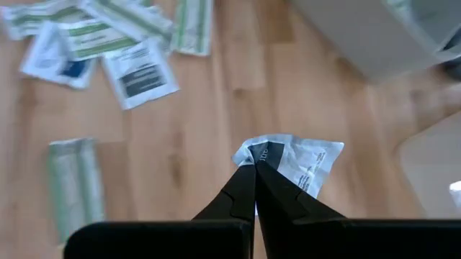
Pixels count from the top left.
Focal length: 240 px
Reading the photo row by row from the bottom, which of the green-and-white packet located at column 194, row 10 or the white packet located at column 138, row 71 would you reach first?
The white packet
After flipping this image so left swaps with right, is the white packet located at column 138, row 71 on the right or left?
Right
